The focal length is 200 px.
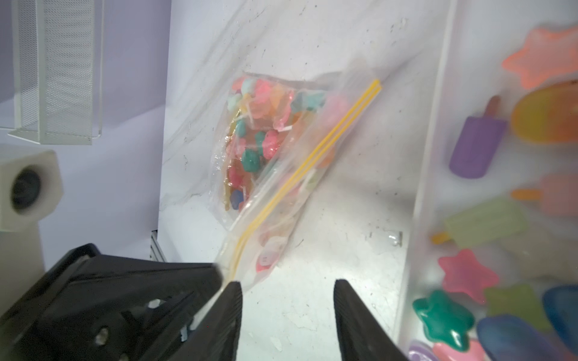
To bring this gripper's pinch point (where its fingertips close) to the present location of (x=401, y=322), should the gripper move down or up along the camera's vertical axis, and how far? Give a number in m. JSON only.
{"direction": "down", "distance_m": 0.031}

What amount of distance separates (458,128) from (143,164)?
625 mm

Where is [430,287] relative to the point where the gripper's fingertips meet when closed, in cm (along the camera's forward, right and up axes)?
(1.1, 7.6, -0.4)

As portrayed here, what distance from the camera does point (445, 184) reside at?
0.342ft

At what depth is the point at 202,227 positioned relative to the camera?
13.17 inches

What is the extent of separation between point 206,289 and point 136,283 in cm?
3.9

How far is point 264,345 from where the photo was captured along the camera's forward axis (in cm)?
21.7

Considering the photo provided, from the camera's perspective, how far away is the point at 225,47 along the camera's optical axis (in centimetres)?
28.1

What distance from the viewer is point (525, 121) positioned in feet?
0.271

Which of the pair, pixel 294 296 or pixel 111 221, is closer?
pixel 294 296

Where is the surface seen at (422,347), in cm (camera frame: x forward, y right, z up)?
(11.1, 7.6, -8.8)

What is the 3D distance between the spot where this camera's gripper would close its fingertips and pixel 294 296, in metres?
0.104

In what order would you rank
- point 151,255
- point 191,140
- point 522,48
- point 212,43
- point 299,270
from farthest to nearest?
point 151,255 > point 191,140 > point 212,43 > point 299,270 > point 522,48

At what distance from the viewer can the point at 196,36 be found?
1.165ft

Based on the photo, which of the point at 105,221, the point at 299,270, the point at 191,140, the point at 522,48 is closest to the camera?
the point at 522,48

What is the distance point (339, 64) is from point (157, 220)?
626 mm

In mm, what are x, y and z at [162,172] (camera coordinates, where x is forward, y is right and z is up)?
(510, -307, 9)

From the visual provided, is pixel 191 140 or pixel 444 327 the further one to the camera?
pixel 191 140

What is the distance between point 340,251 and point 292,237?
0.160 ft

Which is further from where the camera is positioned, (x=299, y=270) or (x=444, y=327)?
(x=299, y=270)

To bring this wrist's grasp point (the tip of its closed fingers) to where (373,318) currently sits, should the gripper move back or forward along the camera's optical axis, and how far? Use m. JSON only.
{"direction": "back", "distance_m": 0.025}

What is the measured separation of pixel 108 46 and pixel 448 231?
641 millimetres

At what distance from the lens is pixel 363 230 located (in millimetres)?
139

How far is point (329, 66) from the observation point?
6.25 inches

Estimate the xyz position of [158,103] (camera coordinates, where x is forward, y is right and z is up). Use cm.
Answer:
(52.0, -32.4, 17.5)

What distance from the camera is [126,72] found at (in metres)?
0.468

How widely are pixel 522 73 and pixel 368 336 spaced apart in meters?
0.114
